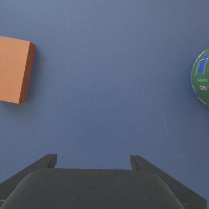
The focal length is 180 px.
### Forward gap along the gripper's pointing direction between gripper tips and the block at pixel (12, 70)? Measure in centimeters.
4cm

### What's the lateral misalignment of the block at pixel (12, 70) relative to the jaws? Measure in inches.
left: 3in

